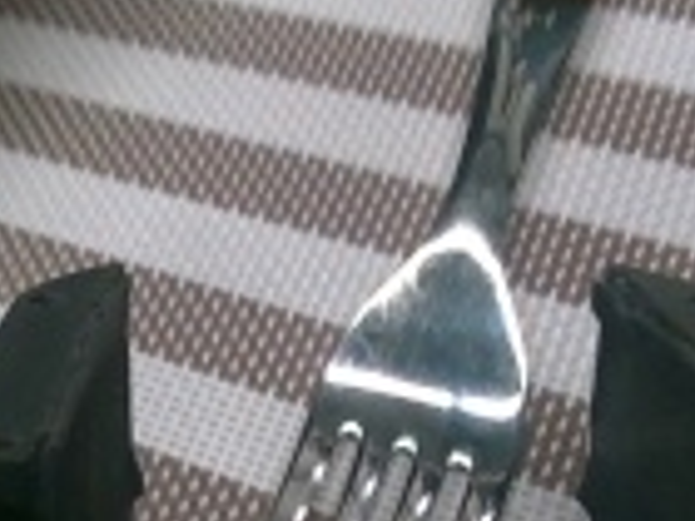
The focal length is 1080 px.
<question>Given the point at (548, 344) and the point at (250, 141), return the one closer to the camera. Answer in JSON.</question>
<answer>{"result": "point at (548, 344)"}</answer>
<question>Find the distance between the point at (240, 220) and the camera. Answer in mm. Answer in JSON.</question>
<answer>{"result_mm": 142}</answer>
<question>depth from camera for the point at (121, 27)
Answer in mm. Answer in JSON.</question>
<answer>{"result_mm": 162}</answer>
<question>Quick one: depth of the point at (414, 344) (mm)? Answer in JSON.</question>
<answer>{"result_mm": 129}</answer>
